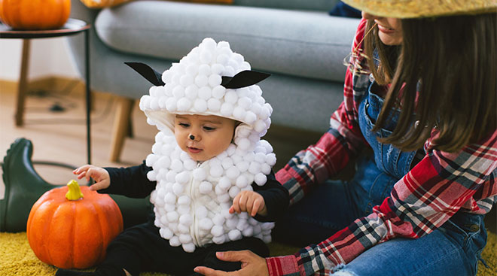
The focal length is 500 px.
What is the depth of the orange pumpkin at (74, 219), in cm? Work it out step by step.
Opposite edges: (26, 224), (123, 224)
Real size ≈ 19.9 cm
Size in pixels = 123 - 26 = 97 px
Depth = focal length * real size / size in pixels = 500 * 19.9 / 97 = 102.6 cm
